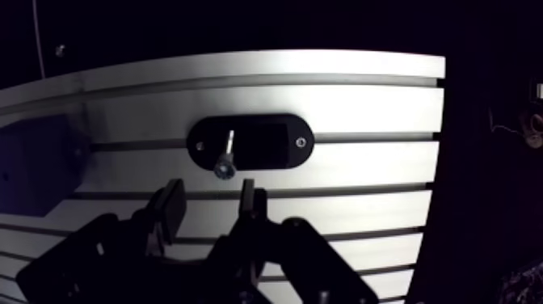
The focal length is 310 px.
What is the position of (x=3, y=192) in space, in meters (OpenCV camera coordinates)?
(-0.238, 0.028, 0.202)

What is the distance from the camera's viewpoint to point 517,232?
1.427 meters

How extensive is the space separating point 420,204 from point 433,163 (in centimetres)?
4.4

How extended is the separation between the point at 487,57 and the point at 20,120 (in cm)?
162.9

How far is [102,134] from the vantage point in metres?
0.257

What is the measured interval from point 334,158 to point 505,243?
1910 mm

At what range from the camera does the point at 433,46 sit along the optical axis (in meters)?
1.125

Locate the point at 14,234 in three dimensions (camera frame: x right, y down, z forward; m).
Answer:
(-0.340, 0.098, 0.302)

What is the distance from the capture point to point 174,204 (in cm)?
15.6

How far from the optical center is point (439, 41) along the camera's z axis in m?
1.117

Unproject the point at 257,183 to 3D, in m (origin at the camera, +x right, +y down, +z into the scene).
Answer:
(-0.010, 0.021, 0.272)

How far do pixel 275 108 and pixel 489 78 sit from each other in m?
1.430

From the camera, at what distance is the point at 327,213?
283 millimetres

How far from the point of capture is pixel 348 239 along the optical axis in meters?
0.295

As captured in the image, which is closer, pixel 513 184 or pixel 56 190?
pixel 56 190

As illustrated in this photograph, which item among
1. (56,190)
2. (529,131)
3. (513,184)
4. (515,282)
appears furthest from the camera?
(515,282)

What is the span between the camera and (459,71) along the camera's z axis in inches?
45.53

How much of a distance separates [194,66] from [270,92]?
6.6 cm

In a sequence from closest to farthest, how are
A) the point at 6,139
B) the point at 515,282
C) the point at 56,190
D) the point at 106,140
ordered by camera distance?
1. the point at 6,139
2. the point at 56,190
3. the point at 106,140
4. the point at 515,282

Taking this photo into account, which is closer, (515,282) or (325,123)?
(325,123)

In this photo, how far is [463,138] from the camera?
1.251m

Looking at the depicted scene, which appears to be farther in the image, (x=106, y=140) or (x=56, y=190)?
(x=106, y=140)

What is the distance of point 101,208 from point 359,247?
0.267m
